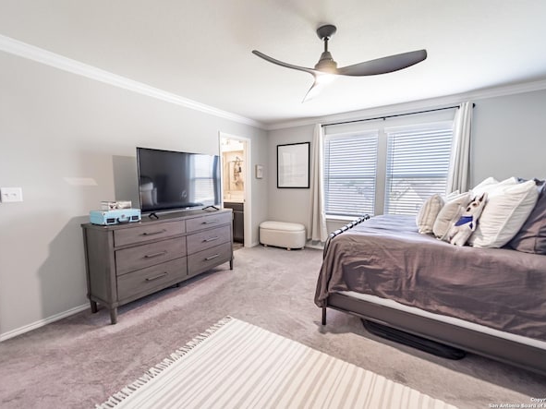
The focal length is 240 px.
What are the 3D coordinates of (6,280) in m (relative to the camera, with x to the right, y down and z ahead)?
(-2.22, 0.63, 1.98)

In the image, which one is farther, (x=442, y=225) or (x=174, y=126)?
(x=174, y=126)

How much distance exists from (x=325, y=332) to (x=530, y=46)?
10.0 ft

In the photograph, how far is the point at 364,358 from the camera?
1719mm

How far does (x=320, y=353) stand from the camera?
1.78 m

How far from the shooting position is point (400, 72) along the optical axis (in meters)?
2.50

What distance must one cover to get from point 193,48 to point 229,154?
363 cm

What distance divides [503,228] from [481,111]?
7.98 ft

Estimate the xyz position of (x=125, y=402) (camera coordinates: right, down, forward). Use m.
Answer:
(-0.86, 1.16, 1.39)

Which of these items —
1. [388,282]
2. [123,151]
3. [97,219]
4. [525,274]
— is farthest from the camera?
[123,151]

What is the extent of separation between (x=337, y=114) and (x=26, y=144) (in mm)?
4066

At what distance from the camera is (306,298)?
8.61 ft

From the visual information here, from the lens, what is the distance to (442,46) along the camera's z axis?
203 cm

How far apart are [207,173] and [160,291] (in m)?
1.64

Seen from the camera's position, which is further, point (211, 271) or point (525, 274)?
point (211, 271)

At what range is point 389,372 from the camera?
1.59 m

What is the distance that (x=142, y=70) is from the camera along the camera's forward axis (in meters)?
2.44

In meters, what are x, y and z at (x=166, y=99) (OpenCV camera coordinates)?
(-1.39, -1.38, 3.09)

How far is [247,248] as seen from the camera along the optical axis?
184 inches

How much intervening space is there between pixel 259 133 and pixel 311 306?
3.54m

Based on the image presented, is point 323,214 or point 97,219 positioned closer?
point 97,219

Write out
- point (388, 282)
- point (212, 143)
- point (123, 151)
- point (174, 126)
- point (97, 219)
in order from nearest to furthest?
point (388, 282) → point (97, 219) → point (123, 151) → point (174, 126) → point (212, 143)

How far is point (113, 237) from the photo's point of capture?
2.12m
